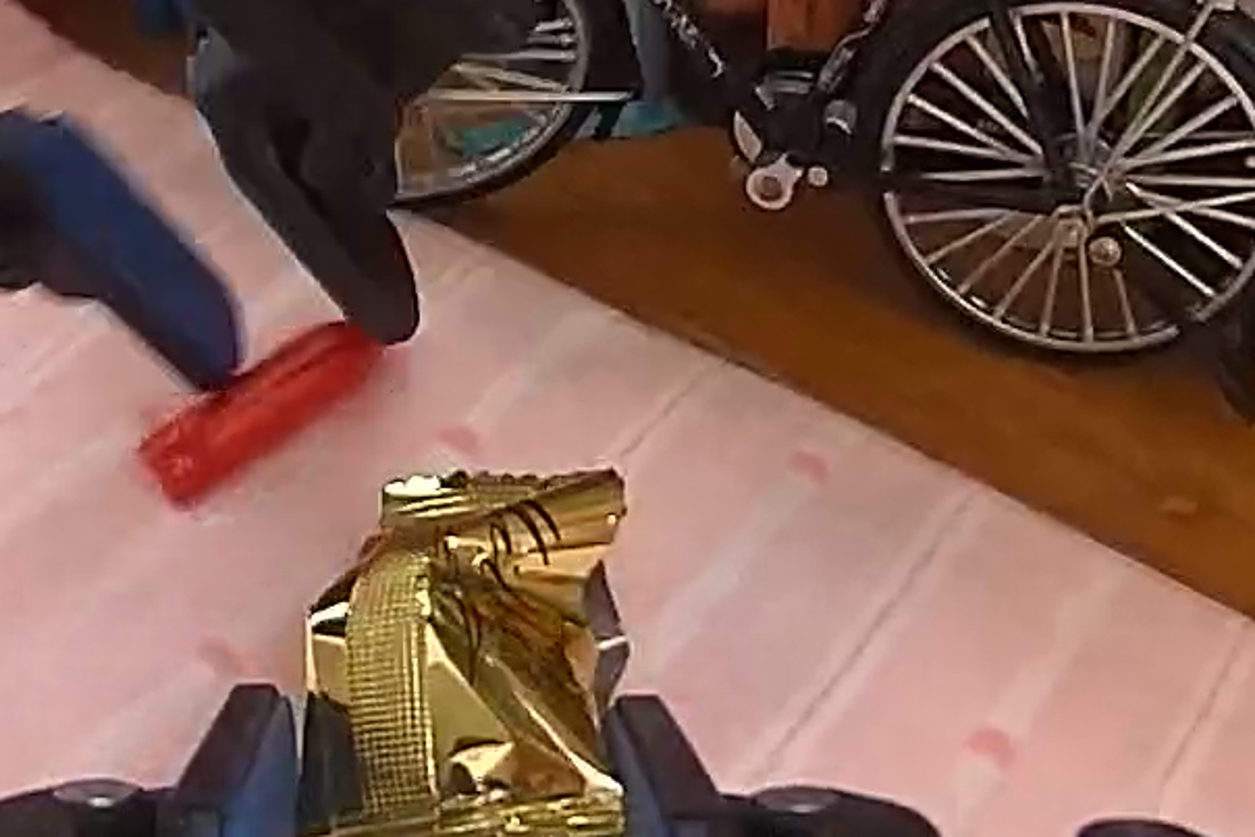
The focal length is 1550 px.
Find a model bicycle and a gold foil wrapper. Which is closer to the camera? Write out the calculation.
Model bicycle: pixel (1079, 121), depth ≈ 21.3 cm
Gold foil wrapper: pixel (466, 646), depth ≈ 14.4 cm
Compare the depths: 14.4 < 21.3
Answer: gold foil wrapper
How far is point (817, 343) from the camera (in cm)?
24.1
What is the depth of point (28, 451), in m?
0.24
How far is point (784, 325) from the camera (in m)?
0.24
